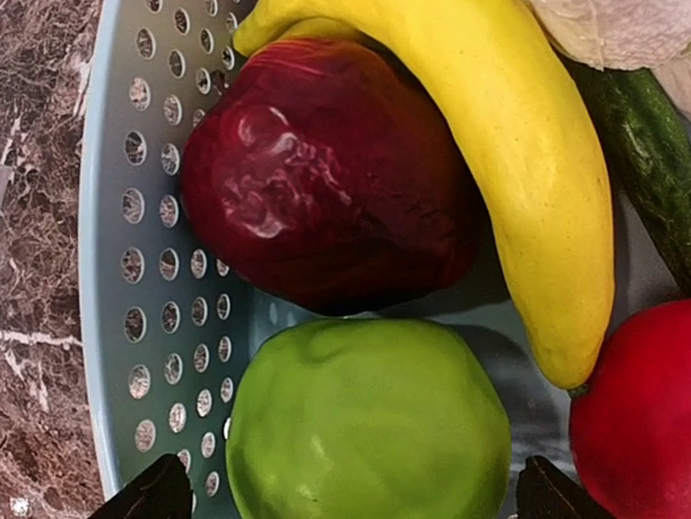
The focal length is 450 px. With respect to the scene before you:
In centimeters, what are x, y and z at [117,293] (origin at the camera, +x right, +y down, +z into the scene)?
(-5.4, 0.8, 9.8)

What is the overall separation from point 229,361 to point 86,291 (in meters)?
0.070

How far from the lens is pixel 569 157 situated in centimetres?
8.8

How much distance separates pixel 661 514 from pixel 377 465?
7.8cm

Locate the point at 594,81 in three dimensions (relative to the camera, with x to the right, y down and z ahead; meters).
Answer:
(0.078, -0.056, 0.119)

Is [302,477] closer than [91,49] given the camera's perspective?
Yes

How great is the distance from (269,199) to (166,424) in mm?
69

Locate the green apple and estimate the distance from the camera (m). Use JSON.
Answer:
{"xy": [369, 440], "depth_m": 0.089}

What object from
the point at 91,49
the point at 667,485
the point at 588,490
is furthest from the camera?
the point at 91,49

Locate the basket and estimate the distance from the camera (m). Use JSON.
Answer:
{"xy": [141, 202], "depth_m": 0.106}

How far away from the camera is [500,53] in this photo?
8.6 centimetres

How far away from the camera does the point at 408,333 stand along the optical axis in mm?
105

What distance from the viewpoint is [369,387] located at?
3.68 inches

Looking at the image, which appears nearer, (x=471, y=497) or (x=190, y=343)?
(x=471, y=497)

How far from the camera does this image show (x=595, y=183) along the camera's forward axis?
89 mm

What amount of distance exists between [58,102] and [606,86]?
24.6 cm

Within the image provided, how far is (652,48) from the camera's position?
0.070 meters

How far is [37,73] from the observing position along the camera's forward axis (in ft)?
0.650

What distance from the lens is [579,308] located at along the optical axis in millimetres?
96
